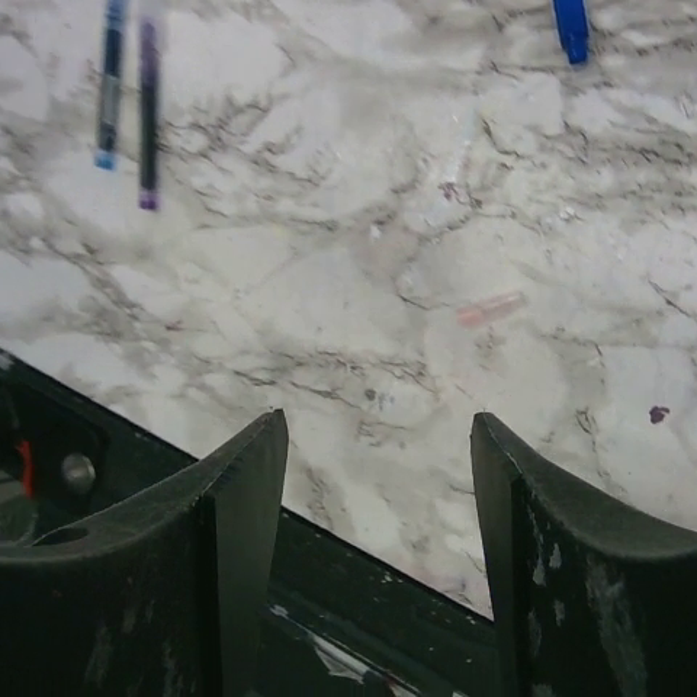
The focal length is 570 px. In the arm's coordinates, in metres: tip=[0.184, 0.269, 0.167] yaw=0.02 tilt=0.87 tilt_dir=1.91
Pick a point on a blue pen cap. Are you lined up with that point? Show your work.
Blue pen cap: at (577, 29)
Spot straight below the gripper: (499, 372)
Gap right in the picture ≈ 0.041 m
Gap up in the picture ≈ 0.158 m
Picture right, in the arm's axes = (cos(yaw), sin(yaw)) = (cos(0.02), sin(0.02)) = (1.000, 0.020)
Picture up, in the arm's axes = (-sin(yaw), cos(yaw)) = (-0.020, 1.000)
Move = gap right * picture right + gap up * picture up = 0.041 * (1.000, 0.020) + 0.158 * (-0.020, 1.000) = (0.038, 0.159) m
New position = tip + move = (0.184, 0.269) + (0.038, 0.159) = (0.222, 0.428) m
Distance to move = sqrt(0.038^2 + 0.159^2) = 0.163 m
Lined up (within 0.02 m)? 0.163 >= 0.02, so no
